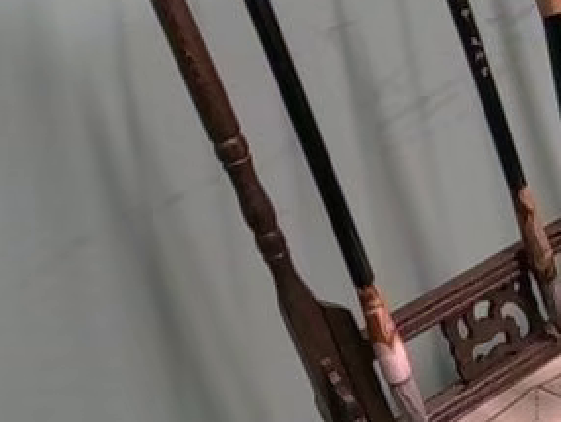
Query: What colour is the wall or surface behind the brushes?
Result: Pale grey-green
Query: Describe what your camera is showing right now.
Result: Several dark-handled brushes hang beside a dark wooden stand with a turned post and a carved openwork panel, against a pale grey-green background.
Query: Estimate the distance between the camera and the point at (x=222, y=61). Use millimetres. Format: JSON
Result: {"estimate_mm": 382}
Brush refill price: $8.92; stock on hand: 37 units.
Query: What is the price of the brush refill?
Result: The brush refill costs $8.92.
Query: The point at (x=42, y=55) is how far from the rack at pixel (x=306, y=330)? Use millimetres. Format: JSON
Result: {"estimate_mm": 181}
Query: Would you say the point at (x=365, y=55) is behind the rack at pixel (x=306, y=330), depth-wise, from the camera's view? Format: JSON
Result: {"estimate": true}
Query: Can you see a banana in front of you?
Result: No
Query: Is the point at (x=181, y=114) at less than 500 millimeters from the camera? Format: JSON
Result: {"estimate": true}
